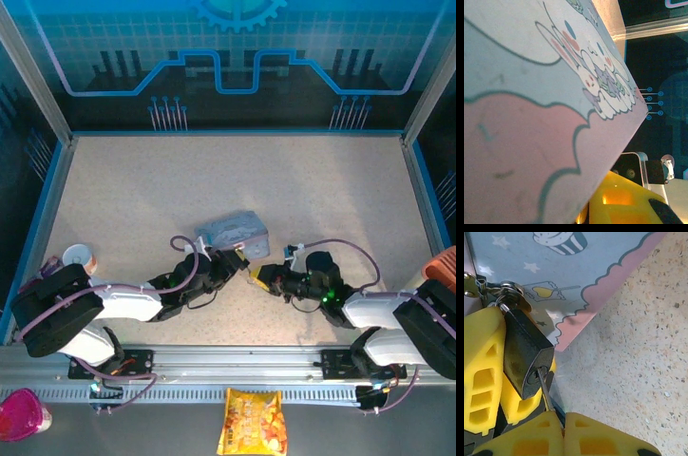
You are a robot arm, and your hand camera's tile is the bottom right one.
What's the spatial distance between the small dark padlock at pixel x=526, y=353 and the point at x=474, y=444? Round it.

~0.06 m

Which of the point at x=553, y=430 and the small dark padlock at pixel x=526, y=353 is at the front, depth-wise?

The point at x=553, y=430

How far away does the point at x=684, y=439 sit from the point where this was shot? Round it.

~0.16 m

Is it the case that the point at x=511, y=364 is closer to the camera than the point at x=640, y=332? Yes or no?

Yes

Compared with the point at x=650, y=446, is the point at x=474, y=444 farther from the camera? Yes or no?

Yes

